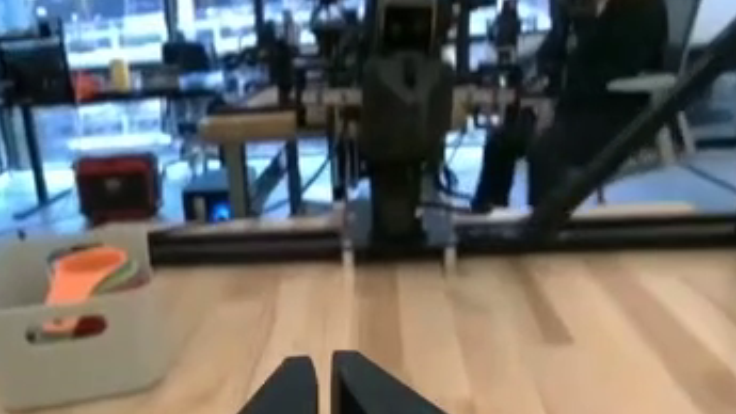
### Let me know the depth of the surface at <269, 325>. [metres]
0.603 metres

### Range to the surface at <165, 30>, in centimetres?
429.3 centimetres

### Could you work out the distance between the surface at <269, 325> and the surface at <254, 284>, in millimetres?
105 millimetres

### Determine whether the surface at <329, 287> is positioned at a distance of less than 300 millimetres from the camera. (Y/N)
N

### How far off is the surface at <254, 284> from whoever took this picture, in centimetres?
70.1 centimetres

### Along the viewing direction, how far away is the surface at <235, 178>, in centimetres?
209.3 centimetres

